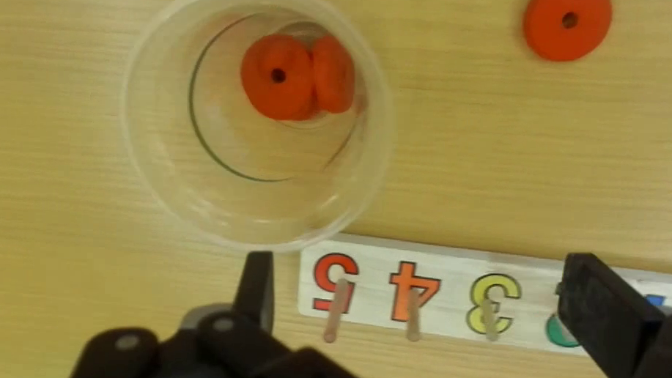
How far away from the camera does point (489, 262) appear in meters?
0.299

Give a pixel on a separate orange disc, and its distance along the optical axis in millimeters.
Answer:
[551,31], 250 millimeters

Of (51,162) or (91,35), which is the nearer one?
(91,35)

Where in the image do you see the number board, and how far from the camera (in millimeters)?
[451, 297], 311 millimeters

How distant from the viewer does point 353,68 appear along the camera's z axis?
25.5 cm

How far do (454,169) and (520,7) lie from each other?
8.6cm

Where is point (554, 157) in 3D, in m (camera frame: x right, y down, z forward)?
(0.113, -0.016, 0.282)

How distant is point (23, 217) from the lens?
1.090 feet

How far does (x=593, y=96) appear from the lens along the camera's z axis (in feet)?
0.879

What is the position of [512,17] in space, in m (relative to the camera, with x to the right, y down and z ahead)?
(0.083, -0.081, 0.258)

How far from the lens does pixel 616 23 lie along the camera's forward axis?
25.4cm

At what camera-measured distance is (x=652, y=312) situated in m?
0.128

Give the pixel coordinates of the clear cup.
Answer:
(161, 143)

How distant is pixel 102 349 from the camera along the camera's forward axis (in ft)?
0.337

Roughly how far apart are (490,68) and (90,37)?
0.684ft

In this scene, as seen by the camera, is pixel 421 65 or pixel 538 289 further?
pixel 538 289

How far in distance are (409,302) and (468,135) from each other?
98mm

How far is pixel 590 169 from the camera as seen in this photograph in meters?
0.282

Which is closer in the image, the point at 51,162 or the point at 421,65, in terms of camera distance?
the point at 421,65

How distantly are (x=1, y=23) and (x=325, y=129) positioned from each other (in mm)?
183
